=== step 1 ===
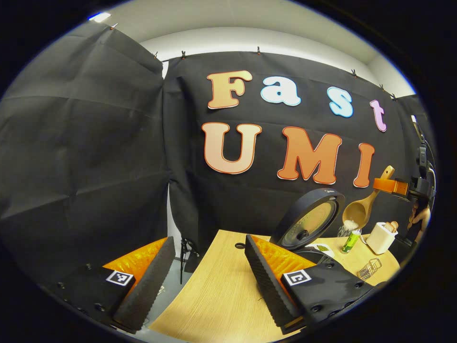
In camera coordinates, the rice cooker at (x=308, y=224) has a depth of 38.7 cm.
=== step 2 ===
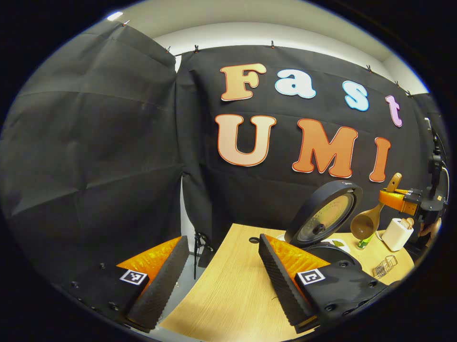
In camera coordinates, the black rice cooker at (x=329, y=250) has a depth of 34.8 cm.
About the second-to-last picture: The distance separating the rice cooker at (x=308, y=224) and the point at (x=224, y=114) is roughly 74.2 cm.
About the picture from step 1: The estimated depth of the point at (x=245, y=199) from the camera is 88.1 cm.
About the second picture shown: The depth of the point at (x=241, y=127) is 80.1 cm.
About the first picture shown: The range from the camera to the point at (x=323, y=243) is 66.8 cm.
